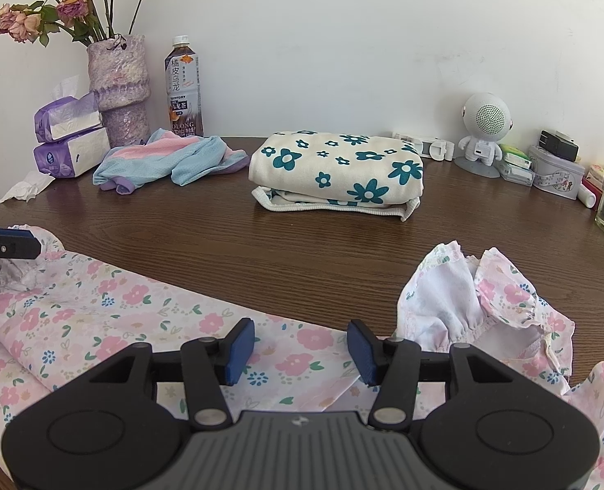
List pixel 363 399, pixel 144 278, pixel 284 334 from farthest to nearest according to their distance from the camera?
pixel 144 278 → pixel 284 334 → pixel 363 399

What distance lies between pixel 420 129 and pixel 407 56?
13.2 cm

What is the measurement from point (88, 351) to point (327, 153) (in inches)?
10.22

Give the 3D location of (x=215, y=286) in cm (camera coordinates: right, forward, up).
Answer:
(-6.0, 20.4, -2.9)

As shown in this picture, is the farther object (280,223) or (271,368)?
(280,223)

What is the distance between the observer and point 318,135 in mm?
329

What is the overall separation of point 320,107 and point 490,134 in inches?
11.40

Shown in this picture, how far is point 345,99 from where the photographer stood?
484 mm

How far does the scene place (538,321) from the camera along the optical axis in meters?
0.133

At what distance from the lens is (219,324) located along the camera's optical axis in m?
0.167

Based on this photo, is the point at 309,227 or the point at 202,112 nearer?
the point at 309,227

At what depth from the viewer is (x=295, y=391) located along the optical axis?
0.450 feet

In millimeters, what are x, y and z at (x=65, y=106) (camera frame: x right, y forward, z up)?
(-381, 347, 229)

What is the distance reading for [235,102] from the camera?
1.729ft

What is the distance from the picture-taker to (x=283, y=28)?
43.5 cm

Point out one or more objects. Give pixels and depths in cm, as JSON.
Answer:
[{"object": "worktop", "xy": [302, 247], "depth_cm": 24.4}]

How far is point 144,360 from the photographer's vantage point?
74 millimetres

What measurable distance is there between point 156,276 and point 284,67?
434mm
